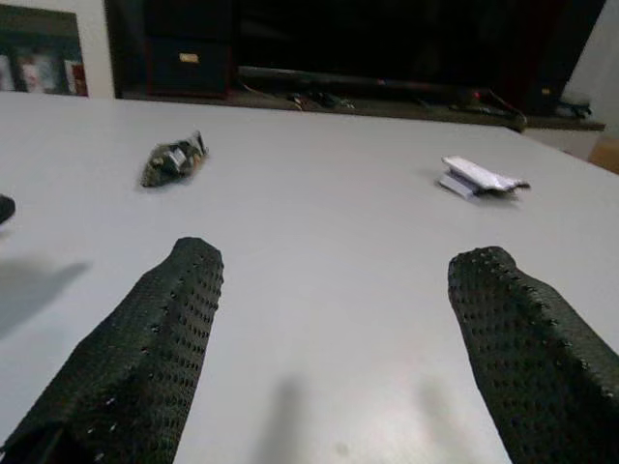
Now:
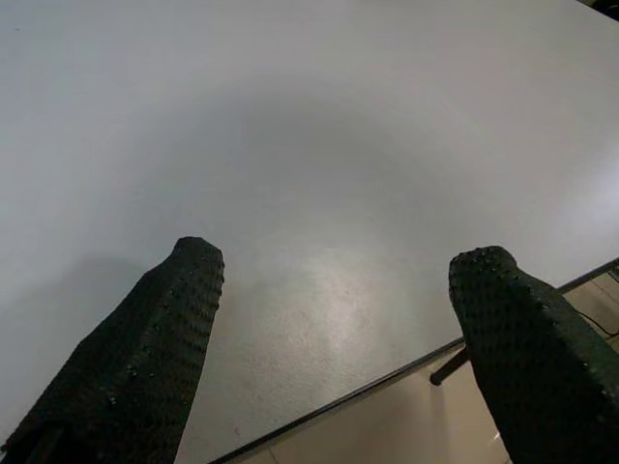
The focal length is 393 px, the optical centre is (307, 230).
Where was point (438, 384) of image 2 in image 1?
out of view
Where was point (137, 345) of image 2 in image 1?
on the gripper
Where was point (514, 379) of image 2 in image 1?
on the gripper
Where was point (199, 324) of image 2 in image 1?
on the gripper
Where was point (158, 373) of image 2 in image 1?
on the gripper
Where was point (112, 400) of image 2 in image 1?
on the gripper
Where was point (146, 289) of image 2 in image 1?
on the gripper
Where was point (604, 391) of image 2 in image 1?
on the gripper
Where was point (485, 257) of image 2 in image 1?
on the gripper
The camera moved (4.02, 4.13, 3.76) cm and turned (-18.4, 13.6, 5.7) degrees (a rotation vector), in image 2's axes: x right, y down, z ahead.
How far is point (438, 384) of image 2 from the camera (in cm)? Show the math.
In image 1: out of view, so can't triangulate
Depth by eye ~ 86.5 cm
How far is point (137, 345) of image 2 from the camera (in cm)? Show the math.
In image 1: it moves with the camera, so can't triangulate
Depth by eye ~ 6.1 cm
